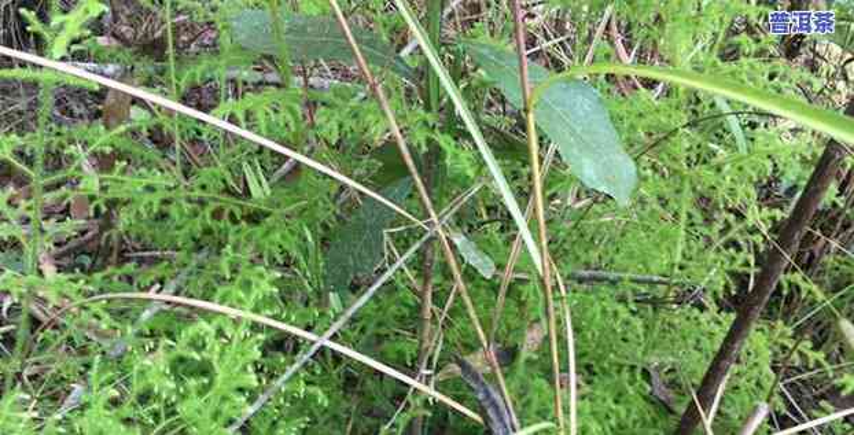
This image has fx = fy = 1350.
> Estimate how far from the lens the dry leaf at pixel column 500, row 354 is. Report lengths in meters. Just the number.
1.007
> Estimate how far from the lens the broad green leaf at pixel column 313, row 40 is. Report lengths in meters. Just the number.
0.926
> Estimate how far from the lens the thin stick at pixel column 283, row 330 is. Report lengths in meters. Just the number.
0.818
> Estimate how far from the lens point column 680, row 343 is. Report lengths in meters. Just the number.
1.098
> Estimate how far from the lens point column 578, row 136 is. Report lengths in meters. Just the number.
0.857
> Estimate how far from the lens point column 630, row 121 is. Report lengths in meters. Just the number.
1.041
